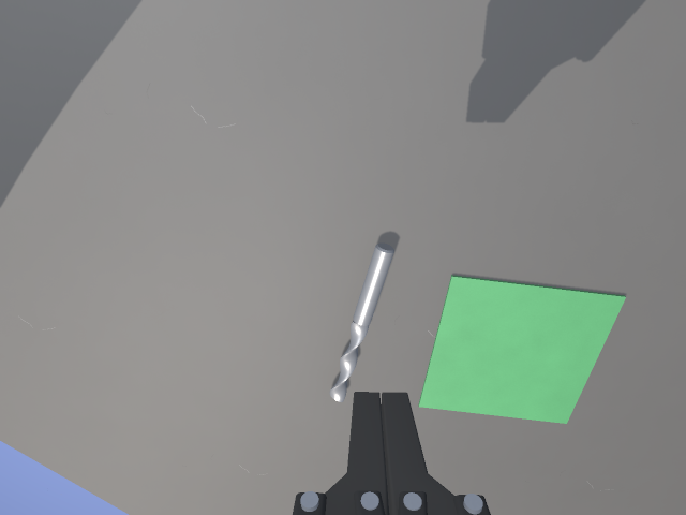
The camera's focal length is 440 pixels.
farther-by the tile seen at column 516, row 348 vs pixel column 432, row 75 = 68 mm.
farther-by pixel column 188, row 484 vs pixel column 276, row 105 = 136 mm.
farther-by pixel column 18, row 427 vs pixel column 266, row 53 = 125 mm.
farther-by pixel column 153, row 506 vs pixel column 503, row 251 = 120 mm.
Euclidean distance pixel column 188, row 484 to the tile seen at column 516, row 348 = 283 mm.
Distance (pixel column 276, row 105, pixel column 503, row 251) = 152 mm.
